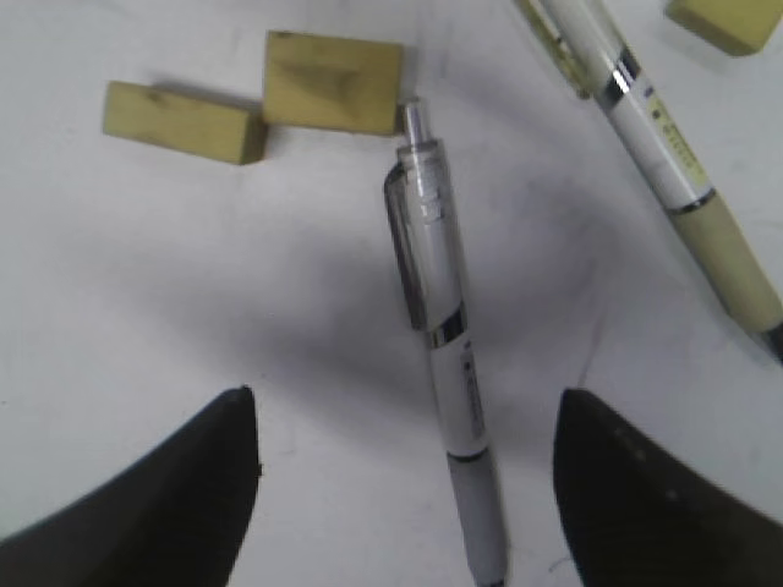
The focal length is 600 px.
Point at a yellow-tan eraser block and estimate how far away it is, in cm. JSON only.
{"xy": [324, 82], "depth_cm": 13.3}
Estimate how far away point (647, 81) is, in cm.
14.2
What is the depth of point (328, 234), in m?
0.154
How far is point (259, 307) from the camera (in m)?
0.159
